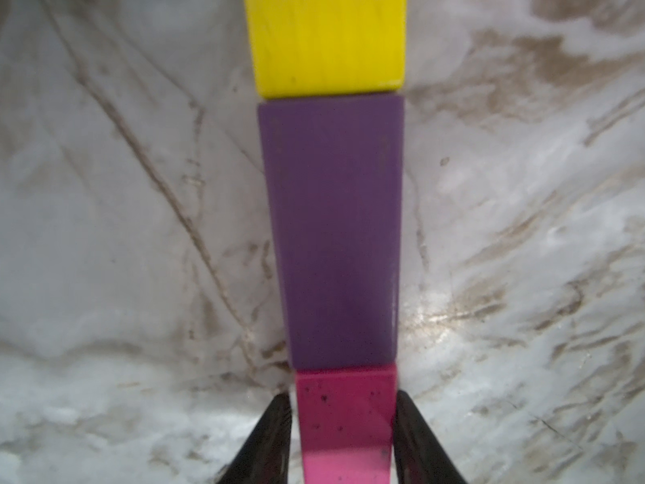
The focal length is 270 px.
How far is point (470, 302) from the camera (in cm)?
8.5
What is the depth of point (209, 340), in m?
0.086
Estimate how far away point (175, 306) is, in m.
0.081
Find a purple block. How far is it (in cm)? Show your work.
Position in the image: (337, 275)
Endpoints: (329, 97), (348, 366)
Span in the image = sqrt((348 - 329)^2 + (366 - 97)^2) = 270 px
True span: about 6.0 cm
Distance from the camera = focal length * true span / span in the image = 270 * 6.0 / 270 = 6.0 cm
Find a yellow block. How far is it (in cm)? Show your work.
Position in the image: (328, 46)
Endpoints: (251, 48), (404, 48)
Span in the image = 404 - 251 = 153 px
True span: about 2.8 cm
Distance from the camera = focal length * true span / span in the image = 270 * 2.8 / 153 = 4.9 cm
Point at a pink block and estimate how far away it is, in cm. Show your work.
Position in the image: (345, 398)
Endpoints: (299, 426), (391, 423)
Span in the image = sqrt((391 - 299)^2 + (426 - 423)^2) = 92 px
True span: about 2.7 cm
Distance from the camera = focal length * true span / span in the image = 270 * 2.7 / 92 = 7.9 cm
